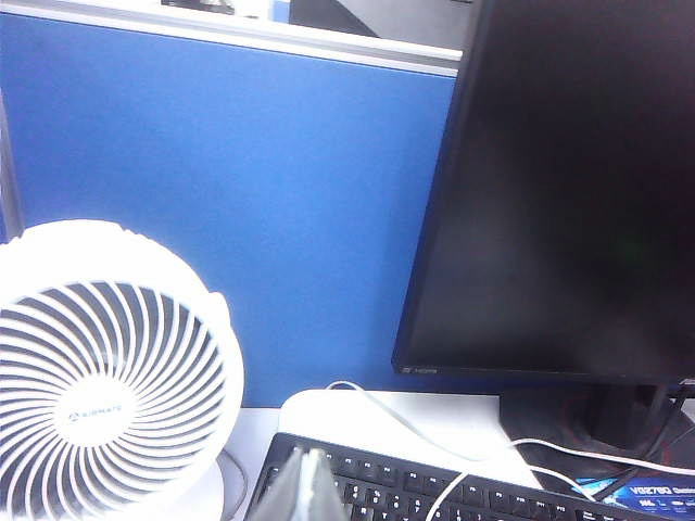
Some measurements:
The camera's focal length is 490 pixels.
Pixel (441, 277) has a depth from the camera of 406 millimeters.
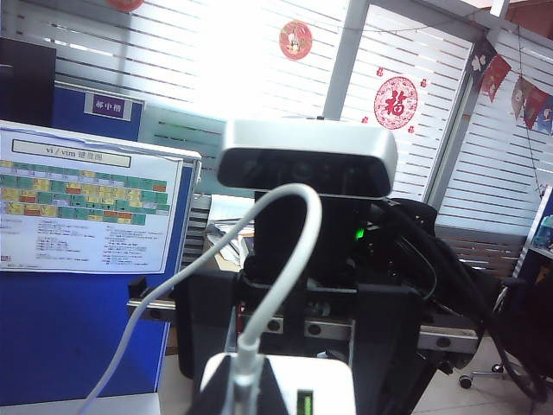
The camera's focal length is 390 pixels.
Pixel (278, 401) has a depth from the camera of 79 millimeters.
